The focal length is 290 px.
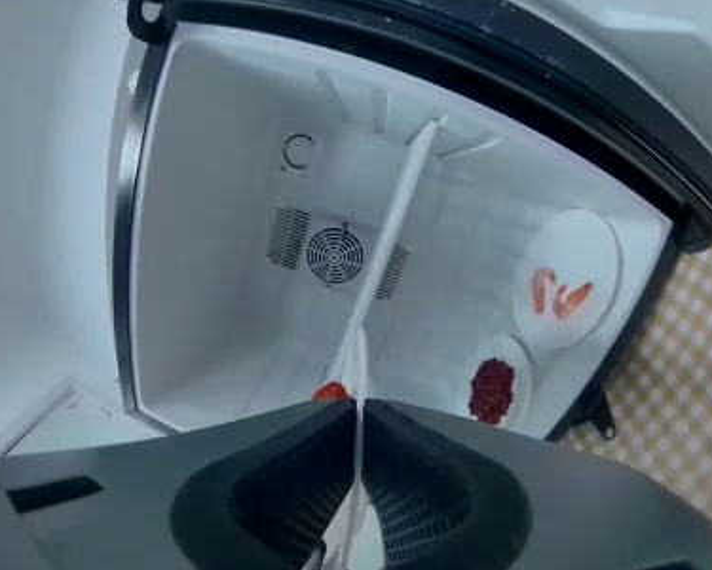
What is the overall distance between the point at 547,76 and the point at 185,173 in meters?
0.275

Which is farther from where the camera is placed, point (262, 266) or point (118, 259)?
point (262, 266)

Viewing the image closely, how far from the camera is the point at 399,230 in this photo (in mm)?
392

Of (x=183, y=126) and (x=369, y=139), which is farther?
(x=369, y=139)

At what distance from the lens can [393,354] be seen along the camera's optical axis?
0.466m

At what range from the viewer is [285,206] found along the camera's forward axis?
0.392m

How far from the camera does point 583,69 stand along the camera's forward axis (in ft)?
0.302

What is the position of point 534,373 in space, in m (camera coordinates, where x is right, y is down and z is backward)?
(0.193, 0.099, -0.279)

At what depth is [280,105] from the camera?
297 mm

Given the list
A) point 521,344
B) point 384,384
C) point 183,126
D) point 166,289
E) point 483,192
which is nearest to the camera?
point 183,126

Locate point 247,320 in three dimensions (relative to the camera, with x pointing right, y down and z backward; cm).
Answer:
(-18.0, 6.0, -46.0)

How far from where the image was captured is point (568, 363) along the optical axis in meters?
0.240

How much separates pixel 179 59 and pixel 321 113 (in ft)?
0.558

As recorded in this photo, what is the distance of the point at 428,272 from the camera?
1.341 ft

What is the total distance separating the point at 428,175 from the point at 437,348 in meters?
0.268

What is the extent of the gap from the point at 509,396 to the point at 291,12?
392 mm

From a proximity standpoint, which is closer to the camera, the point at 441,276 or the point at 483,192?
the point at 483,192

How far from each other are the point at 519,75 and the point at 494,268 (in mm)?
315

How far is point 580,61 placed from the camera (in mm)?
90

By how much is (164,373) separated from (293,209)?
0.274 metres

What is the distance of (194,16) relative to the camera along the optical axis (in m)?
0.132

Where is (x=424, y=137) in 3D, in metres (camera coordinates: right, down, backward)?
(0.051, -0.109, -0.194)

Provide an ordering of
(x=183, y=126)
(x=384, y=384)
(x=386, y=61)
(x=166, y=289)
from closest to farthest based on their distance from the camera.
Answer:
(x=386, y=61), (x=183, y=126), (x=166, y=289), (x=384, y=384)
